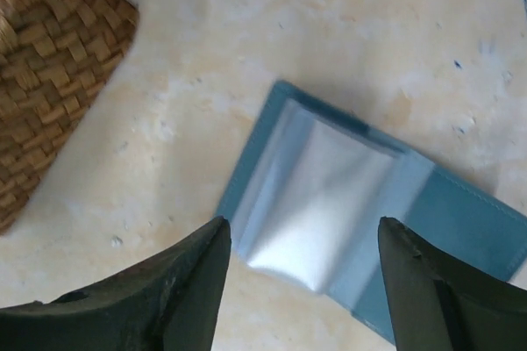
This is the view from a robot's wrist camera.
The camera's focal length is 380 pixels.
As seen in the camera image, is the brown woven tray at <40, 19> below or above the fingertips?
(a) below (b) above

b

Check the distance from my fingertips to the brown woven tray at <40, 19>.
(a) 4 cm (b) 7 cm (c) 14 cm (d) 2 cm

c

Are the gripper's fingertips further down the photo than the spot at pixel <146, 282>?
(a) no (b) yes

a

